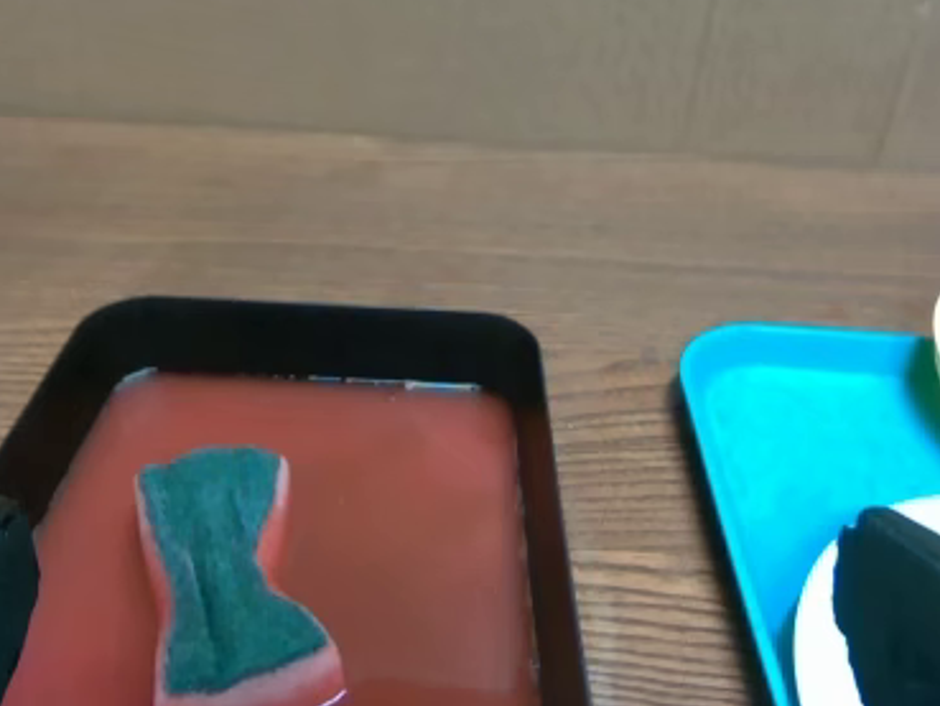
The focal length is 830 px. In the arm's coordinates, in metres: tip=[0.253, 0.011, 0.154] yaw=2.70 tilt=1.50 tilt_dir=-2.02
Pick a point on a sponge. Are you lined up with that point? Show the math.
Sponge: pixel (227, 567)
Spot straight below the gripper: below the picture
Offset right in the picture ≈ -0.055 m
Offset up in the picture ≈ 0.105 m
Picture right, in the arm's axes = (cos(yaw), sin(yaw)) = (cos(2.70), sin(2.70)) = (-0.904, 0.427)
Picture up, in the arm's axes = (-sin(yaw), cos(yaw)) = (-0.427, -0.904)
Move = offset right × picture right + offset up × picture up = -0.055 × (-0.904, 0.427) + 0.105 × (-0.427, -0.904) = (0.005, -0.118) m
Goal = tip + move = (0.253, 0.011) + (0.005, -0.118) = (0.258, -0.107) m
Distance to move = √(0.005² + (-0.118)²) = 0.118 m
Lined up (within 0.02 m)? 0.118 ≥ 0.02, so no
